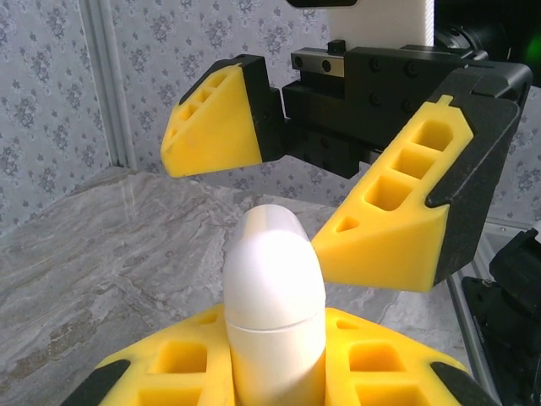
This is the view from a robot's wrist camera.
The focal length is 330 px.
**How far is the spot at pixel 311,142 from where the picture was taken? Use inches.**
7.6

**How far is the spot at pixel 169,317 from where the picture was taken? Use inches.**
16.9

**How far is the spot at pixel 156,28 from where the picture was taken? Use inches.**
25.7

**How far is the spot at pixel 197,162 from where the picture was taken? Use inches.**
6.7

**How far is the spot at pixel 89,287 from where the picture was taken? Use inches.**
18.1

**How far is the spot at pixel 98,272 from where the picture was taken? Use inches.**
19.0

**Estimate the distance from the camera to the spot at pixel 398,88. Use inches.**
5.3

